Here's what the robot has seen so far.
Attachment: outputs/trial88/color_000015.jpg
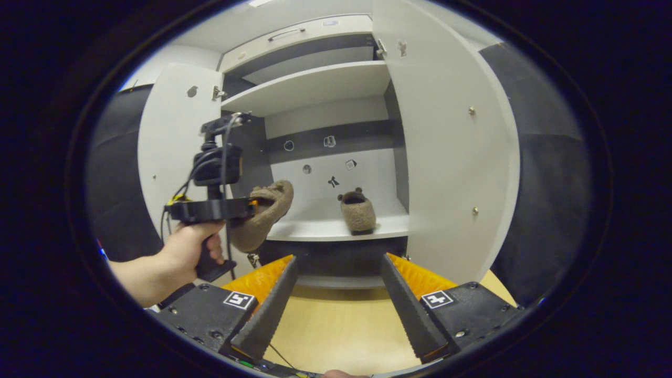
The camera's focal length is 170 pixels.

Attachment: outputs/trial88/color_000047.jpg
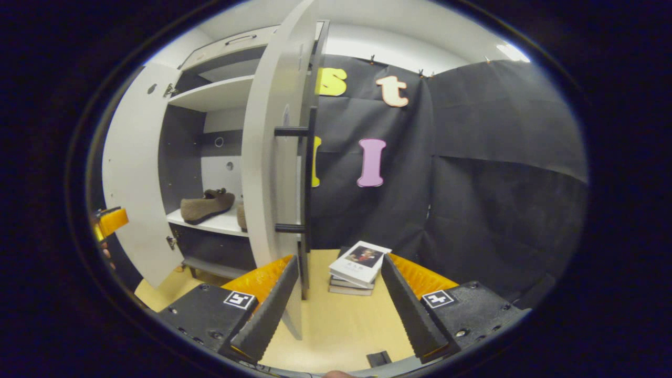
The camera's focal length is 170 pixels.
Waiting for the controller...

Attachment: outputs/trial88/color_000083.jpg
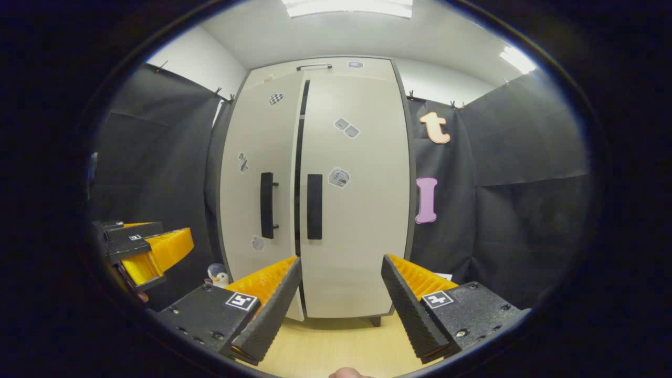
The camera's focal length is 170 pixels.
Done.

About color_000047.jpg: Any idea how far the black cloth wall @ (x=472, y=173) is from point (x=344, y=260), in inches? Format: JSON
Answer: {"estimate_in": 33.4}
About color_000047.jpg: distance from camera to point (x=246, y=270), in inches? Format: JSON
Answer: {"estimate_in": 17.4}
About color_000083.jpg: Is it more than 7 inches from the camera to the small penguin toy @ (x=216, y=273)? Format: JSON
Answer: {"estimate": true}
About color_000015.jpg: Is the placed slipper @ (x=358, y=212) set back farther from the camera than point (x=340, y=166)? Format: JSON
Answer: {"estimate": false}
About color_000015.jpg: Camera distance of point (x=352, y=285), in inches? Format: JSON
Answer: {"estimate_in": 16.6}
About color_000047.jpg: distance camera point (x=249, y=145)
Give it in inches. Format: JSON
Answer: {"estimate_in": 6.6}
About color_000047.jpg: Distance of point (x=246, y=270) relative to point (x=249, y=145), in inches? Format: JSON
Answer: {"estimate_in": 19.4}
